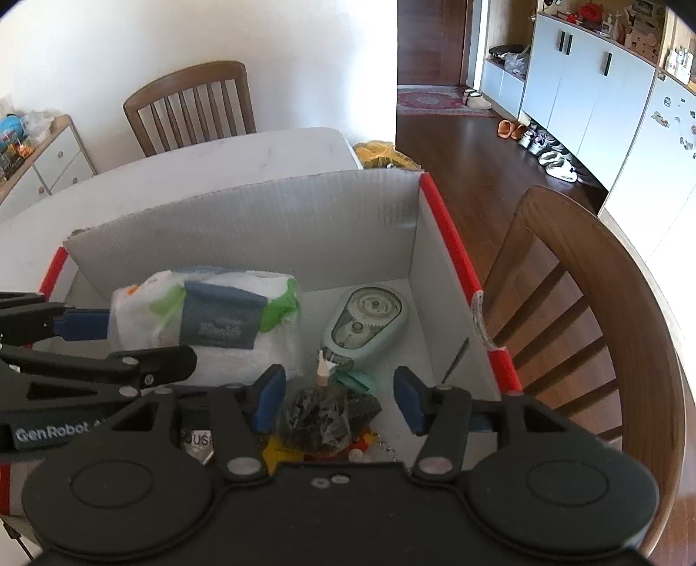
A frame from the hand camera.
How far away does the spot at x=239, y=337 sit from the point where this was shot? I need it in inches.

6.4 in

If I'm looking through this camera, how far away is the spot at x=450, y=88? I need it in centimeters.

234.8 cm

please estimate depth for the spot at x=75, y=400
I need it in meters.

0.067 m

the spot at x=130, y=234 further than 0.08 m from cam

Yes

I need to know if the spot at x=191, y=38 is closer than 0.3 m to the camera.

No

